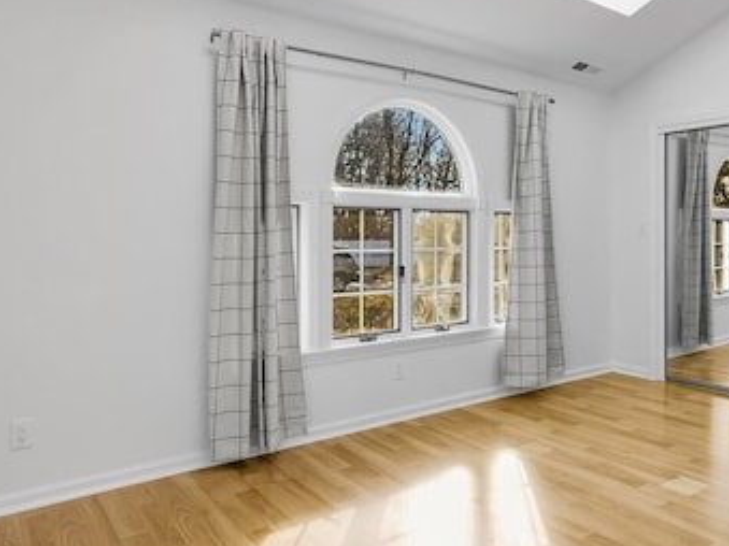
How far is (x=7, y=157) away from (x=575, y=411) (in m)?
3.51

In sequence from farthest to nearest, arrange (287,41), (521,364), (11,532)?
(521,364)
(287,41)
(11,532)

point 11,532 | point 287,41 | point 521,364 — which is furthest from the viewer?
point 521,364

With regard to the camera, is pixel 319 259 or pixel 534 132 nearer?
pixel 319 259

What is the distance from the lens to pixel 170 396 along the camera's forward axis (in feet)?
10.3

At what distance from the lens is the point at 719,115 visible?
4157 mm

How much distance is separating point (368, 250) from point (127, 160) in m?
1.49

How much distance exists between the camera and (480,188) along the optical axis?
13.8 ft

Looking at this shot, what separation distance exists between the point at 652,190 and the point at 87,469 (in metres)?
4.30

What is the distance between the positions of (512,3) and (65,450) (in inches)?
134

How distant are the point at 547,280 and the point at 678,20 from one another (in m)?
2.06

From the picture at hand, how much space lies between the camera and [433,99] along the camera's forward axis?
396 centimetres

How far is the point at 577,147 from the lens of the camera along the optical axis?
4764 mm

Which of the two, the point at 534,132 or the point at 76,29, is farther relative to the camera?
the point at 534,132

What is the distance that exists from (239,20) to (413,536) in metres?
2.68

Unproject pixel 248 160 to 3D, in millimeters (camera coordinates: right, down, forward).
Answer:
(-576, -575, 3125)

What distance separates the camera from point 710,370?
14.7ft

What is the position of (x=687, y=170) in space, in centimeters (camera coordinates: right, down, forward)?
(257, -81, 456)

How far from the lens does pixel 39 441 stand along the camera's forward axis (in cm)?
282

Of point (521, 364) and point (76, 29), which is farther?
point (521, 364)

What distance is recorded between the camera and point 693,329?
4620 millimetres

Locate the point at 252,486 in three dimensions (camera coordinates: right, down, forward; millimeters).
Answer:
(-521, 1025, 2943)

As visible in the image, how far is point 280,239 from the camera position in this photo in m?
3.25
